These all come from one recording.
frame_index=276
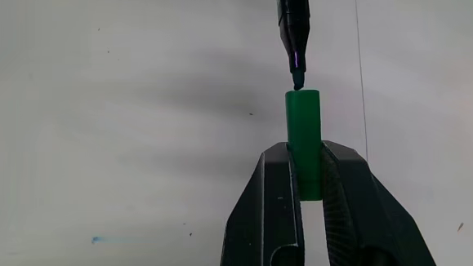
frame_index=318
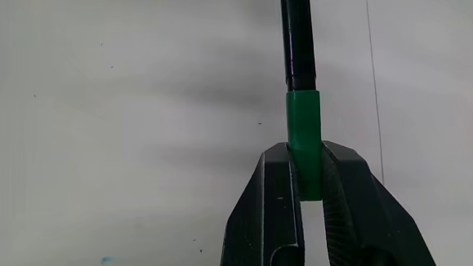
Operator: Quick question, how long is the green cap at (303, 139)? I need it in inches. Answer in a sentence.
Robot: It comes to about 1.2 in.
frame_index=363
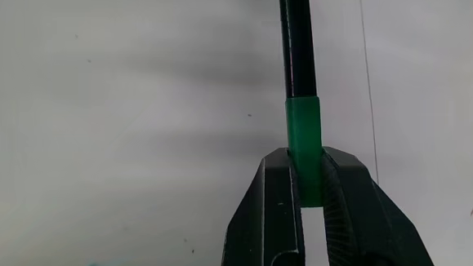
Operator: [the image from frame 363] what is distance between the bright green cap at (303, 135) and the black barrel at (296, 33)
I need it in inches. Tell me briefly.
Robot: Roughly 1.3 in.
